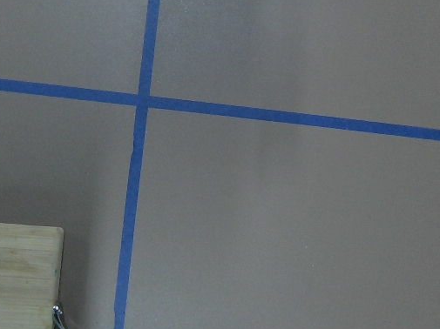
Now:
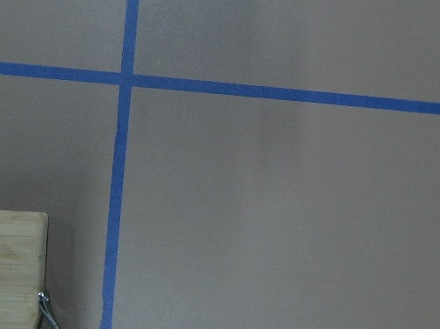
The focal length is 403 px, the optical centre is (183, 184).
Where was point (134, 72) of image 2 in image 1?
[151, 94]
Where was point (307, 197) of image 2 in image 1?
[314, 218]
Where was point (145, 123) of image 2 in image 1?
[160, 143]
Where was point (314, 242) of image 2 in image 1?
[320, 262]
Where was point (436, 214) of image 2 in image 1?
[439, 237]
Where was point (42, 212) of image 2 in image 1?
[58, 227]
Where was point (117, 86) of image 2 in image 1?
[133, 107]
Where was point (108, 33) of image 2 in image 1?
[126, 56]
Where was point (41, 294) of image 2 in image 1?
[55, 307]
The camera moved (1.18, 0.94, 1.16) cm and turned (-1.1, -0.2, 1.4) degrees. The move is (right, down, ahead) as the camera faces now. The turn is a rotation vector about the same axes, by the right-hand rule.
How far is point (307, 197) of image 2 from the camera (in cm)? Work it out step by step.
In image 1: (314, 218)
Lens distortion: small
Without the rotation = (314, 218) rotated by (1.1, 0.2, -1.4) degrees = (316, 207)
Shift in y = 207 - 197 = 10 px
Pixels from centre = 207 - 184 = 23 px
Depth = (focal length · move down - pixels from centre · move ahead) / shift = (403 · 0.94 - 23 · 1.16) / 10 = (378.82 - 26.68) / 10 = 352.14 / 10 = 35.2 cm
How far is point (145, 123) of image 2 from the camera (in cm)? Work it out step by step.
In image 1: (160, 143)
Lens distortion: small
Without the rotation = (160, 143) rotated by (1.1, 0.2, -1.4) degrees = (160, 136)
Shift in x = 160 - 145 = 15 px
Pixels from centre = 160 - 183 = -23 px
Depth = (focal length · move right - pixels from centre · move ahead) / shift = (403 · 1.18 - (-23) · 1.16) / 15 = (475.54 - (-26.68)) / 15 = 502.22 / 15 = 33.5 cm
